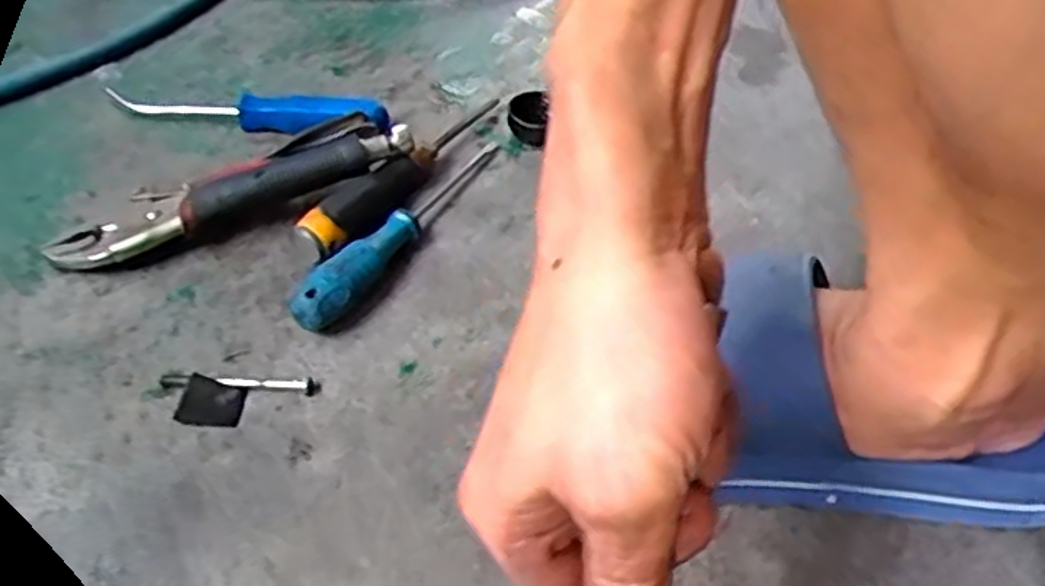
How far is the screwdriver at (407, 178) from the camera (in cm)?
54.2
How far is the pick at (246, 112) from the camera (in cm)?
58.9
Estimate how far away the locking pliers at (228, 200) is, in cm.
52.1
